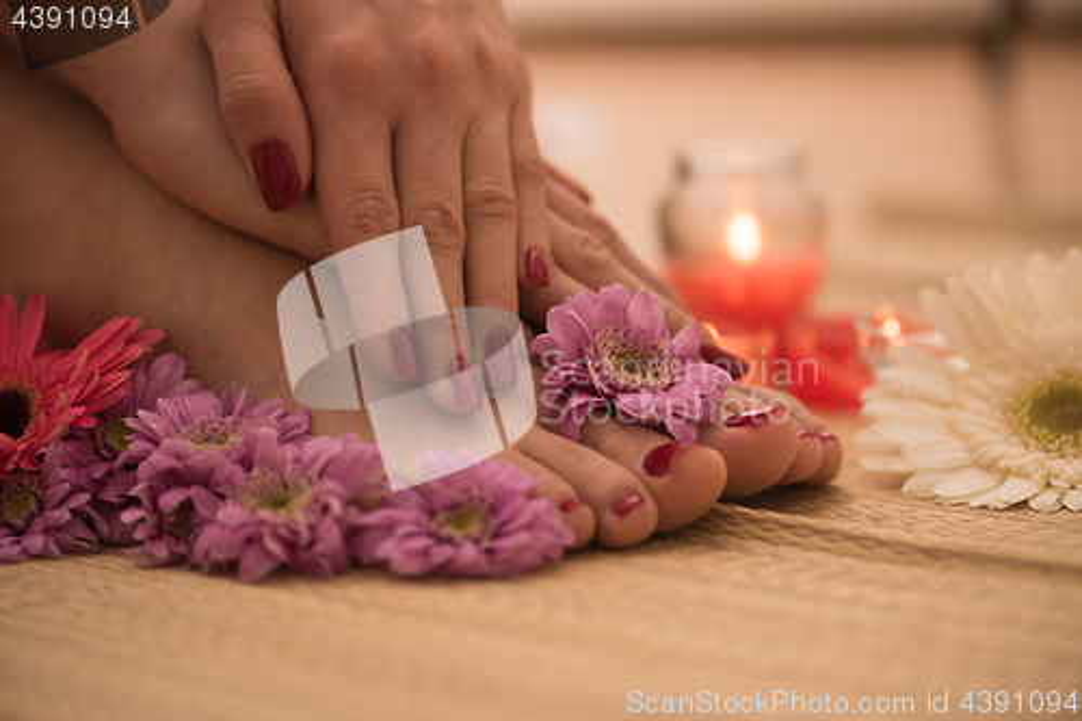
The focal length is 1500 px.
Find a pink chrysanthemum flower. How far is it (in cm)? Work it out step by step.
Position in the image: (462, 522)
Endpoints: (358, 531), (559, 518)
Size in pixels = √((559 - 358)² + (531 - 518)²) = 201 px
Real size ≈ 5.0 cm
Distance = focal length · real size / size in pixels = 1500 · 5.0 / 201 = 37.3 cm
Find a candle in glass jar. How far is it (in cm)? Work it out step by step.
Position in the image: (747, 276)
Endpoints: (669, 278), (821, 276)
Size in pixels = √((821 - 669)² + (278 - 276)²) = 152 px
Real size ≈ 6.7 cm
Distance = focal length · real size / size in pixels = 1500 · 6.7 / 152 = 66.1 cm
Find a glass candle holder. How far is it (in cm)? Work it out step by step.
Position in the image: (743, 232)
Endpoints: (734, 139), (754, 325)
Size in pixels = √((754 - 734)² + (325 - 139)²) = 187 px
Real size ≈ 8.4 cm
Distance = focal length · real size / size in pixels = 1500 · 8.4 / 187 = 67.4 cm
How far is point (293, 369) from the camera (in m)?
0.439
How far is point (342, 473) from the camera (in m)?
0.380
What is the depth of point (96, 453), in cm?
40.9
